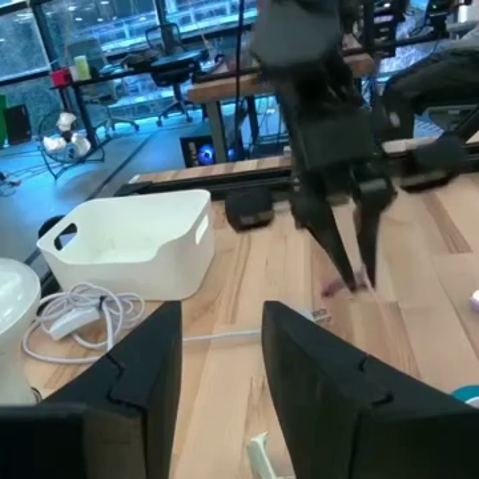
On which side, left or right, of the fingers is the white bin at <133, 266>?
left
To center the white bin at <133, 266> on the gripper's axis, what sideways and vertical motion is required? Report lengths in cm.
6.7 left, 12.9 down
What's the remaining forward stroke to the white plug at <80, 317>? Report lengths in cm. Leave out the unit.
30.7
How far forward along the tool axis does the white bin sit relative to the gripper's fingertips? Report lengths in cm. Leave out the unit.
33.9
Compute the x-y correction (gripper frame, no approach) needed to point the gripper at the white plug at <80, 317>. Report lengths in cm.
12.2 left, 17.4 down
